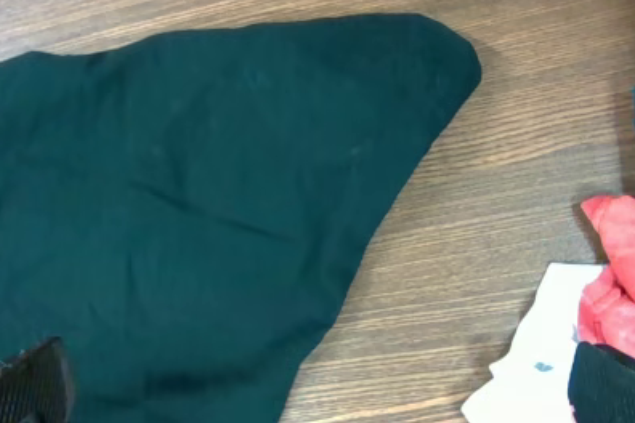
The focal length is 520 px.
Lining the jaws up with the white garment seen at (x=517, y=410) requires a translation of 9.7 cm to the right and 15.7 cm down.
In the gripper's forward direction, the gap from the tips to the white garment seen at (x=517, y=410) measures 12.6 cm.
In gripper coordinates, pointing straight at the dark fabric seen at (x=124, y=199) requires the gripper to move down.
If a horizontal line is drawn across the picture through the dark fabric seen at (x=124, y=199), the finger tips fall below it.
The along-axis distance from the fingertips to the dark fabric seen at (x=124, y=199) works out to 21.5 cm.
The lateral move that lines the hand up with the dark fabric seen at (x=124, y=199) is 13.1 cm to the left.
